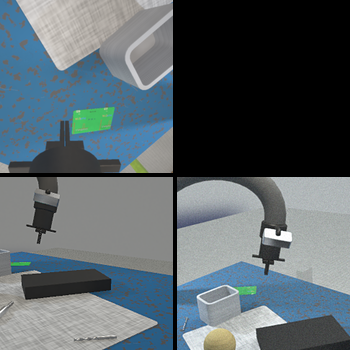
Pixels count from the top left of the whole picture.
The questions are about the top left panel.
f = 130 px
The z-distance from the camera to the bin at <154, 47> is 24.0cm.
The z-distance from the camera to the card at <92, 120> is 25.9cm.
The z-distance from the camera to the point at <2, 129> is 19.4cm.
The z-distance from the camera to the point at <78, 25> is 18.6cm.
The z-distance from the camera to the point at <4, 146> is 20.6cm.
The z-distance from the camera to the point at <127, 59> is 16.1cm.
